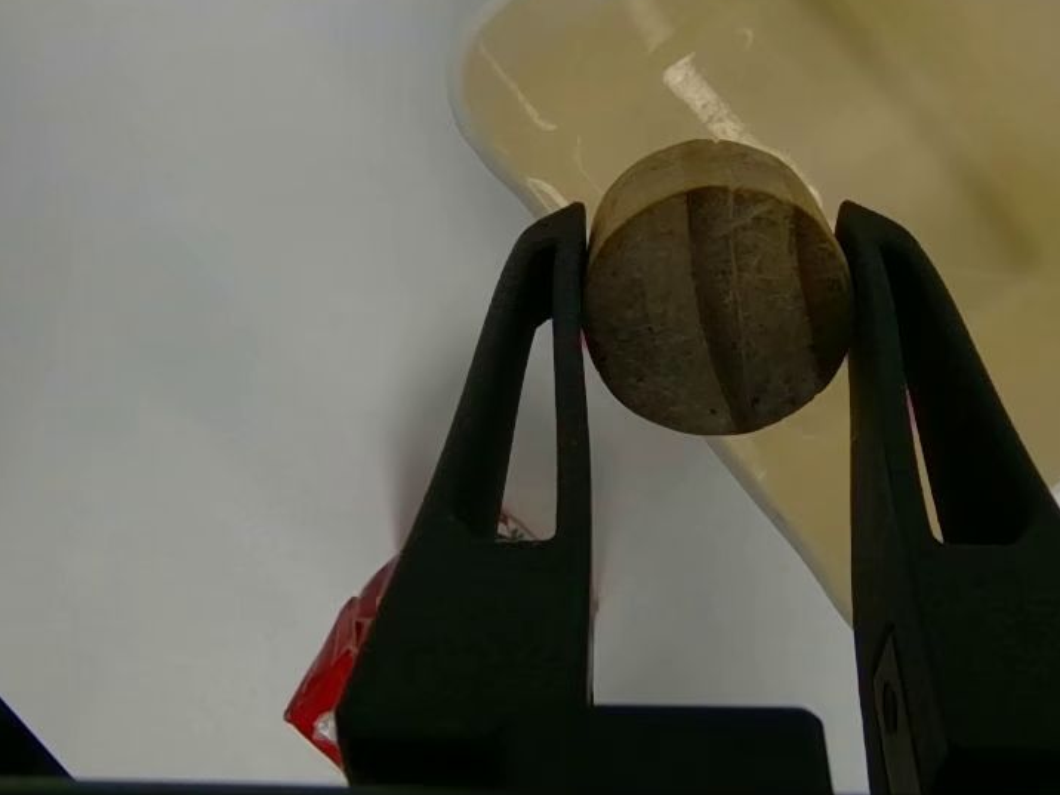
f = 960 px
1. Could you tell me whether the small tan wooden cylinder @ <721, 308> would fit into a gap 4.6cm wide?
Yes.
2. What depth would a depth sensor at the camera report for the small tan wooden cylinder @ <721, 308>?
11.1cm.
